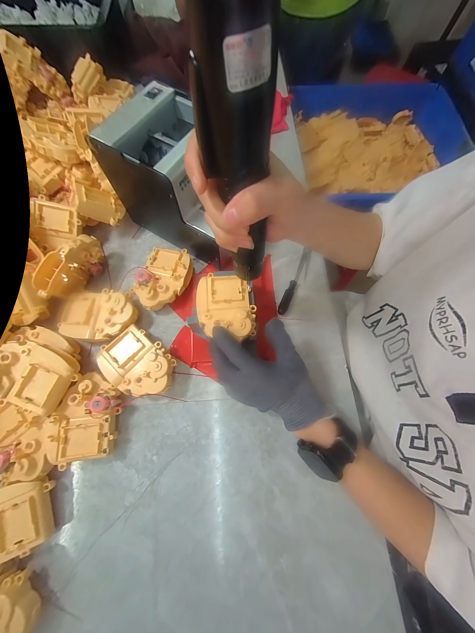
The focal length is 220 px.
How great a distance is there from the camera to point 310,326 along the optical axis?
1.098 ft

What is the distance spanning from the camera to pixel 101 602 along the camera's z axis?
0.236 meters

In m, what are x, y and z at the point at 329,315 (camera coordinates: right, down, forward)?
(0.145, -0.002, 0.347)

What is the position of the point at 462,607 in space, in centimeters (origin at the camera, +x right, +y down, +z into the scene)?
(18.8, 24.3, 18.5)

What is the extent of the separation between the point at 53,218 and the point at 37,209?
2.2 centimetres

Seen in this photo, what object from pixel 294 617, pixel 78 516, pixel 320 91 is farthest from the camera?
pixel 320 91

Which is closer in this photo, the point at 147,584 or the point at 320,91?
the point at 147,584

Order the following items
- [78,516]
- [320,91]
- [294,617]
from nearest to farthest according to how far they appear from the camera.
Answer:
[294,617] < [78,516] < [320,91]

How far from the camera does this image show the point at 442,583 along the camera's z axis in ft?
0.645

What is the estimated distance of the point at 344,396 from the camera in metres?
0.304

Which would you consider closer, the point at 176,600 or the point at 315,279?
the point at 176,600

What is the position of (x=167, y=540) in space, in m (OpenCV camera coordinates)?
(-0.080, 0.255, 0.252)

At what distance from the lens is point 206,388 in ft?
1.008

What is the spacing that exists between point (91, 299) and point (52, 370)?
0.106 m

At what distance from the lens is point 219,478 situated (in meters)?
0.272

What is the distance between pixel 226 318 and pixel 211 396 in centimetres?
11.2

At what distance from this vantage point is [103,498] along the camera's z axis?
26.5 centimetres

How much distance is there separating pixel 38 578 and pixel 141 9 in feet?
3.911

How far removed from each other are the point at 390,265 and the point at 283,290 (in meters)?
0.144

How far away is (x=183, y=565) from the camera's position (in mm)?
245

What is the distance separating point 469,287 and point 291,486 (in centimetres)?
28.0

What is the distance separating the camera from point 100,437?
10.31 inches

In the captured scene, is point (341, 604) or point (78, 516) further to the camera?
point (78, 516)
